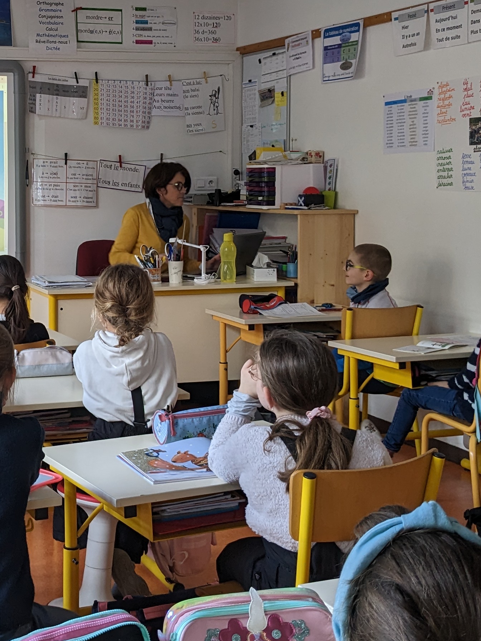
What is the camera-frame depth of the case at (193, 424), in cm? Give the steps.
Edges: (151, 421), (224, 416)
Actual span across the line of sight ≈ 19.5 cm
Span in pixels = √((224 - 151)² + (421 - 416)²) = 73 px
Focal length ≈ 1120 px
Depth = focal length × actual span / span in pixels = 1120 × 19.5 / 73 = 299.2 cm
